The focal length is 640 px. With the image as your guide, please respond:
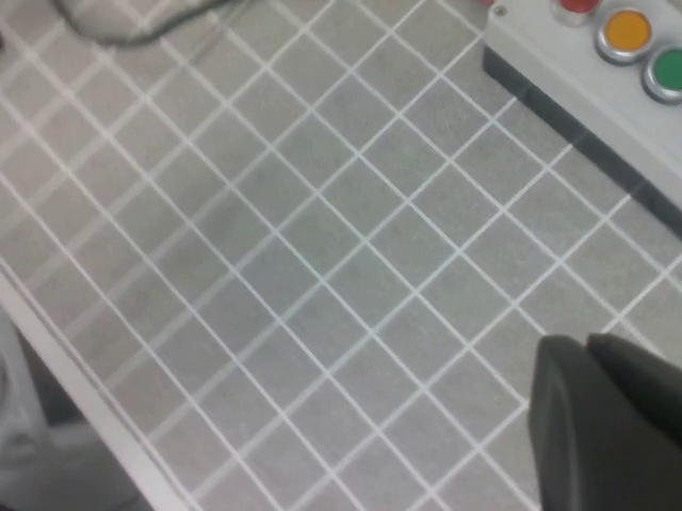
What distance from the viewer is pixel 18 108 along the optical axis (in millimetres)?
497

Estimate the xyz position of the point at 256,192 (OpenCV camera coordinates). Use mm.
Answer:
(-54, -50, 454)

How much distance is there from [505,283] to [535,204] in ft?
0.183

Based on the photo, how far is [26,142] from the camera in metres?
0.490

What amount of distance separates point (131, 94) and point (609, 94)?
32.8cm

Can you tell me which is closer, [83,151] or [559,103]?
[559,103]

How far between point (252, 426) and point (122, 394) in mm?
94

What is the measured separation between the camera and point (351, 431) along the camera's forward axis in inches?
16.26

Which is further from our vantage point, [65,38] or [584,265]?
[65,38]

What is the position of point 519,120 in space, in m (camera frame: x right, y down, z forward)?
(0.125, -0.095, 0.432)

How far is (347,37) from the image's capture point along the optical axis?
46.1 cm

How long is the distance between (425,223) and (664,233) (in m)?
0.147

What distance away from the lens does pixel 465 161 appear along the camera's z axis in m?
0.433

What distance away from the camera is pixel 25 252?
473mm

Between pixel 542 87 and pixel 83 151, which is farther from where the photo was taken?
pixel 83 151

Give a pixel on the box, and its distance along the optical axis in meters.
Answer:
(554, 64), 0.367 meters

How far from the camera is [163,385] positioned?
0.439m

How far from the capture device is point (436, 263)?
16.70 inches
